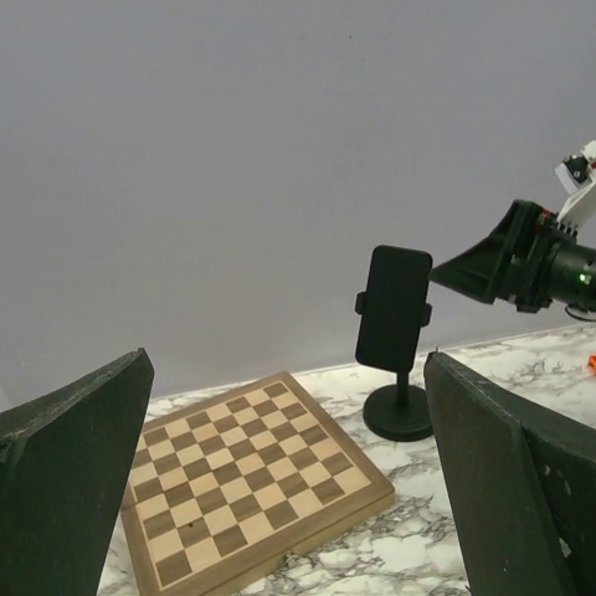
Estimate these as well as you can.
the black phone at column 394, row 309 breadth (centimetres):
9
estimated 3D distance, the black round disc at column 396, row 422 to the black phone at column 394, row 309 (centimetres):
19
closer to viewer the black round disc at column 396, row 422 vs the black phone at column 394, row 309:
black phone
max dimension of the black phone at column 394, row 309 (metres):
0.14
